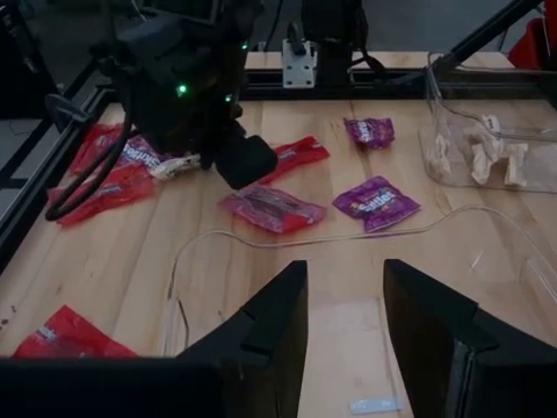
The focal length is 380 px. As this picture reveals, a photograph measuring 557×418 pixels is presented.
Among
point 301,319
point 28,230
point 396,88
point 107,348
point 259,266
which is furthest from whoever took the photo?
point 396,88

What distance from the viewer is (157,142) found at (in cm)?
33.6

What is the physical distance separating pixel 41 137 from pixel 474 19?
316.5 cm

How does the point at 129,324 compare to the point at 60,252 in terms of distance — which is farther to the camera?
the point at 60,252

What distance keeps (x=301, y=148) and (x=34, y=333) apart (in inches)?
13.90

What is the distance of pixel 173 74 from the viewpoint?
27.6 centimetres

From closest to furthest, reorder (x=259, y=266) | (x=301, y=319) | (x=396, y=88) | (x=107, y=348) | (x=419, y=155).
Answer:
1. (x=301, y=319)
2. (x=107, y=348)
3. (x=259, y=266)
4. (x=419, y=155)
5. (x=396, y=88)

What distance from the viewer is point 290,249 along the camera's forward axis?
397 millimetres

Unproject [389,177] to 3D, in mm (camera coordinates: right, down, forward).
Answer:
(142, -41, 471)

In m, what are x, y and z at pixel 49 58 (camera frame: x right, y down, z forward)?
(-1.551, -1.022, 2.667)

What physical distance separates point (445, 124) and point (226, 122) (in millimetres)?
276

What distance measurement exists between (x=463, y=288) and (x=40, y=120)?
2404 millimetres

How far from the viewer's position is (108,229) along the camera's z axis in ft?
1.40

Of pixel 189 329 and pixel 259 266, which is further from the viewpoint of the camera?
pixel 259 266

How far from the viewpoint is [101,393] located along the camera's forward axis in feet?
0.12

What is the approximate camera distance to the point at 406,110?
57.8 centimetres

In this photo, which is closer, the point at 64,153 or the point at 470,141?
the point at 470,141

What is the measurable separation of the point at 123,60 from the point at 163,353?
0.769 ft

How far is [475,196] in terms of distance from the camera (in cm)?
44.0

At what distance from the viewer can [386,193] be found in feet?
1.46

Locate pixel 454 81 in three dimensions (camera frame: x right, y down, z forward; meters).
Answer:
(0.285, -0.206, 0.588)

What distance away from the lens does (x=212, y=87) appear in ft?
1.04

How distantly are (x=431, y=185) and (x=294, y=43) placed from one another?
398 mm
